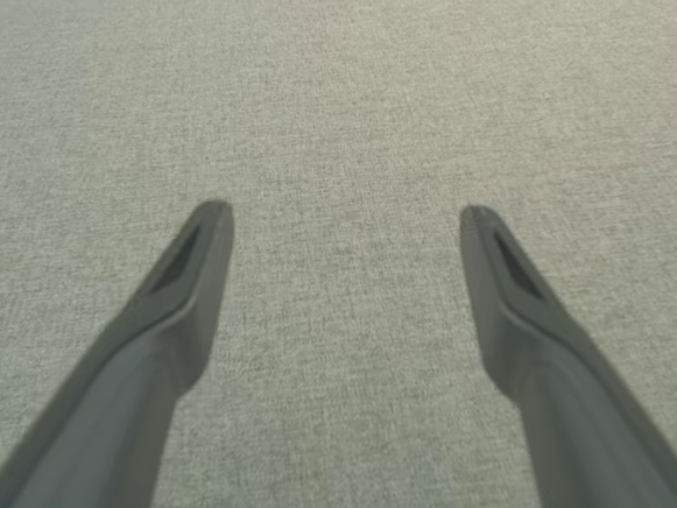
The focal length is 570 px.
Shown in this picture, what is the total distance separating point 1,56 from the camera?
11.58 inches

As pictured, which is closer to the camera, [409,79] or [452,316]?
[452,316]

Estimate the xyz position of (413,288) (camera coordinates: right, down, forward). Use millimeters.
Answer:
(24, 11, 187)

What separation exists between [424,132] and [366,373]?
11.2 centimetres

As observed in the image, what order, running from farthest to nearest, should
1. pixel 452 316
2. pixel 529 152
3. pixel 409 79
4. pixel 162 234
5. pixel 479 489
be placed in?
pixel 409 79, pixel 529 152, pixel 162 234, pixel 452 316, pixel 479 489

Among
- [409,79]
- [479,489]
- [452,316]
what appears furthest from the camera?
[409,79]

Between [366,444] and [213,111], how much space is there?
6.21 inches

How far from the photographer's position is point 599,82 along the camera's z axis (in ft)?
0.848

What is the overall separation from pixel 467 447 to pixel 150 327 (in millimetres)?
109

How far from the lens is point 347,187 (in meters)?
0.215

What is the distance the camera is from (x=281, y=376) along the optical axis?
169 millimetres

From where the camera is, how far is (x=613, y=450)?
67 mm

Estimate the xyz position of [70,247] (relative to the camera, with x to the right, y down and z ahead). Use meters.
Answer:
(-0.094, -0.002, 0.198)

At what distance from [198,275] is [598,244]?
0.156 m

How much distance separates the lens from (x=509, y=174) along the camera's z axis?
21.8 centimetres

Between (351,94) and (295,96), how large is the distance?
0.084 feet

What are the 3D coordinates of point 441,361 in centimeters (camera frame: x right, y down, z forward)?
(3.0, 3.1, 17.2)

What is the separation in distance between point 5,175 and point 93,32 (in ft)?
0.418

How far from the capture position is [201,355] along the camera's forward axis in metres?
0.087

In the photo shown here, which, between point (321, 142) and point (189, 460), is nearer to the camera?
point (189, 460)

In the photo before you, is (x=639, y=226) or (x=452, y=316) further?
(x=639, y=226)

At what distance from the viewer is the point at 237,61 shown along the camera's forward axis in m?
0.276

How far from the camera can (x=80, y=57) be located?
28.7 cm
